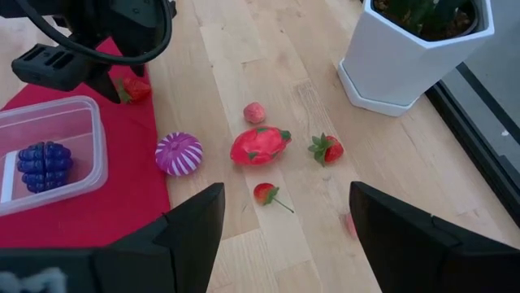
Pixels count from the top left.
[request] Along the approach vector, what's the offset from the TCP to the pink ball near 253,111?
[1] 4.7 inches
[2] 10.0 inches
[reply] [2]
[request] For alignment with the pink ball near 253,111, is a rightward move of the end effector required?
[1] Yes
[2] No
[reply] [2]
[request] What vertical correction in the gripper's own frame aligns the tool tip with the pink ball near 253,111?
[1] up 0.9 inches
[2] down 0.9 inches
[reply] [2]
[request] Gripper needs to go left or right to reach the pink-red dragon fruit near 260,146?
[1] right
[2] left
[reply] [2]
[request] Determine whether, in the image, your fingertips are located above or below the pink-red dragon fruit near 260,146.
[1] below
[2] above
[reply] [1]
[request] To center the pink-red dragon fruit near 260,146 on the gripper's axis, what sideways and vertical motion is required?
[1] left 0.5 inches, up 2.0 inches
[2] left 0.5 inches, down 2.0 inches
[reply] [2]
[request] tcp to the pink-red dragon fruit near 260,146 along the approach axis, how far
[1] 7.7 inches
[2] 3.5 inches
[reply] [1]
